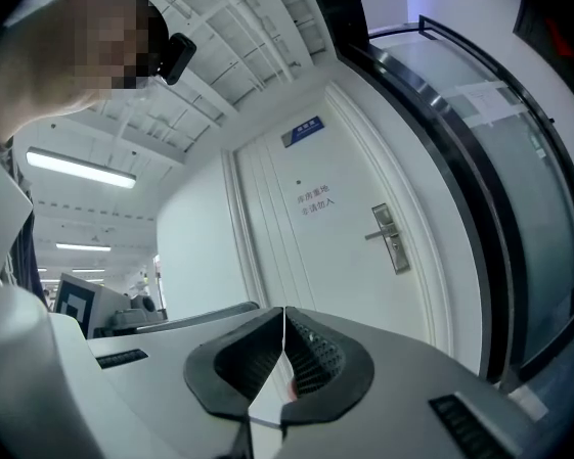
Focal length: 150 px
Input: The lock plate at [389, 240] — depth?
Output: 64.4 cm
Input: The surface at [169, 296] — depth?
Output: 124.8 cm
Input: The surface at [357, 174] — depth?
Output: 75.7 cm
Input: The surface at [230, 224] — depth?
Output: 101.0 cm
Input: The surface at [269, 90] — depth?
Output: 113.6 cm
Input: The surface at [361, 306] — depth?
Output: 65.0 cm
